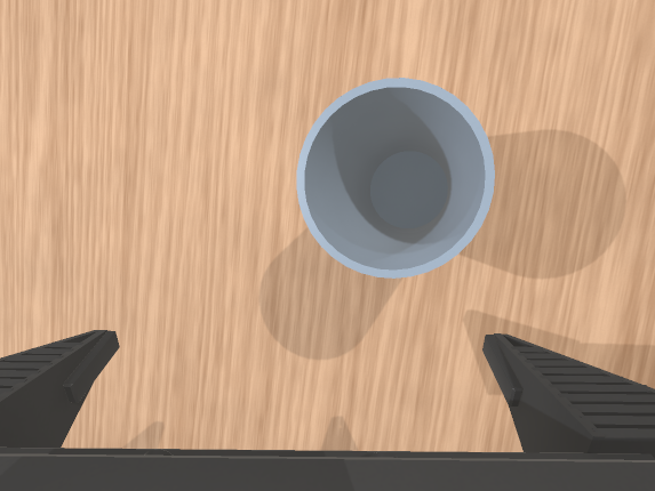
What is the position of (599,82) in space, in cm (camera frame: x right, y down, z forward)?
(13.3, -8.0, 20.8)

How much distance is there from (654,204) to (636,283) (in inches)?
1.57

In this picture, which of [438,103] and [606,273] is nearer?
[438,103]

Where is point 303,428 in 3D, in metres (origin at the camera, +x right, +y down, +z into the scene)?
(-0.015, 0.115, 0.265)

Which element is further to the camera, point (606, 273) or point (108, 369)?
point (108, 369)

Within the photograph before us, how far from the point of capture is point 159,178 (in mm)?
275

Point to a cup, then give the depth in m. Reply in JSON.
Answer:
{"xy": [396, 177], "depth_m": 0.233}

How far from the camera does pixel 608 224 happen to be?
8.35 inches

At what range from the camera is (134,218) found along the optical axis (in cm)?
28.2

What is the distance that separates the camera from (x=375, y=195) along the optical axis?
0.237 meters

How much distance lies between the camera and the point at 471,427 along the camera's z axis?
23.8cm

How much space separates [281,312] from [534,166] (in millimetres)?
164

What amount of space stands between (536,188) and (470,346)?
0.301ft

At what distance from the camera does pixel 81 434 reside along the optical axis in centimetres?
31.0

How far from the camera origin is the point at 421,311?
0.240m

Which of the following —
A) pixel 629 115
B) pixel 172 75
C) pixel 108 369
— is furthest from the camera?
pixel 108 369

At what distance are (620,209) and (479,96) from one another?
91 mm

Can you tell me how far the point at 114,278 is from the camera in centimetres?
29.0
